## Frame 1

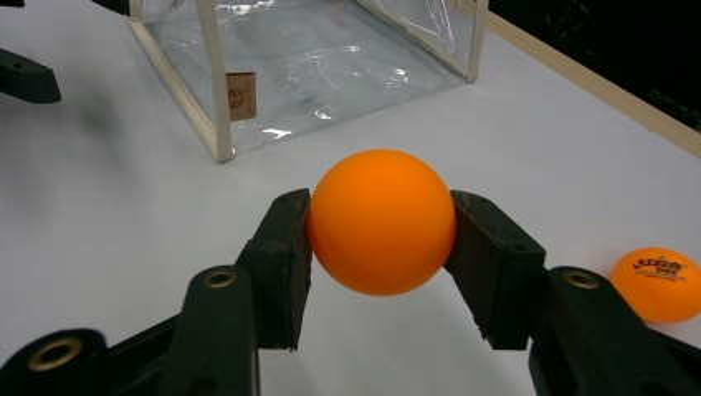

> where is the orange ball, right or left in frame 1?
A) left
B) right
B)
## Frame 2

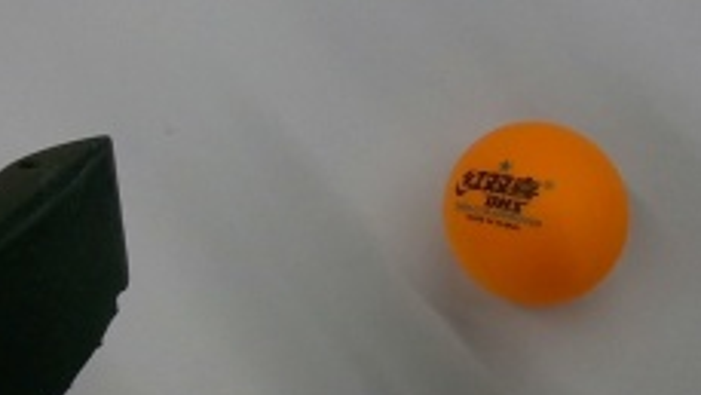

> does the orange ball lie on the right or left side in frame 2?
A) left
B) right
B)
